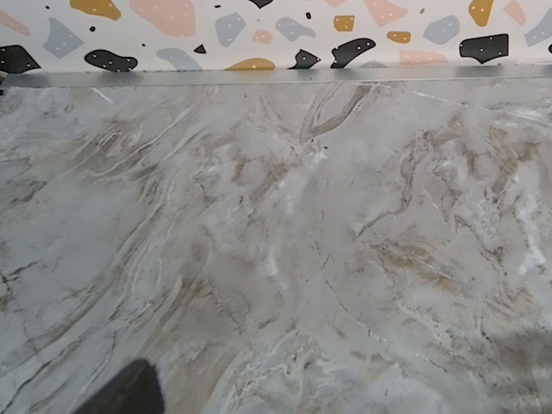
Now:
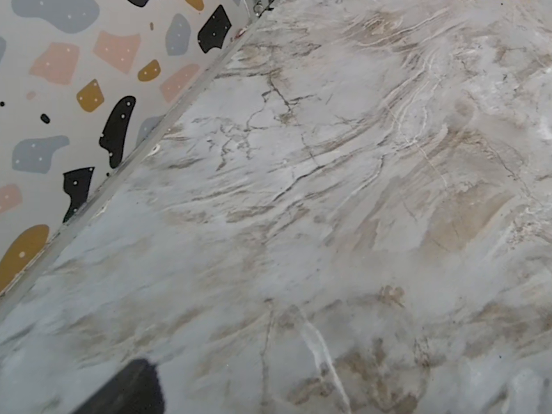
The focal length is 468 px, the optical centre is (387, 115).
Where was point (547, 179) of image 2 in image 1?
[268, 324]
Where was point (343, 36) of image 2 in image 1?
[73, 164]
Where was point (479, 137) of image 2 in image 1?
[211, 286]
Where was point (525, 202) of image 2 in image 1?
[247, 357]
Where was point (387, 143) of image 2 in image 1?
[119, 315]
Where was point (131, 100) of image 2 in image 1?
out of view
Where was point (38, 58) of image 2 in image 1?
out of view
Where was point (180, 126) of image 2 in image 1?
out of view
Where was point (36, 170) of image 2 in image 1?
out of view
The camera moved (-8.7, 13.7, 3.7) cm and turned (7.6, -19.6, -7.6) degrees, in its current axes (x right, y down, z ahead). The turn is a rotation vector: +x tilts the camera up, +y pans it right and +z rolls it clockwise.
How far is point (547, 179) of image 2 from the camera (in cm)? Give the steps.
Same point in image 1: (268, 324)
Lens distortion: small, but non-square pixels can throw off triangulation
Estimated depth ~ 27.6 cm
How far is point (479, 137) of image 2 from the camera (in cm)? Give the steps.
Same point in image 1: (211, 286)
Lens distortion: small, but non-square pixels can throw off triangulation
Estimated depth ~ 30.7 cm
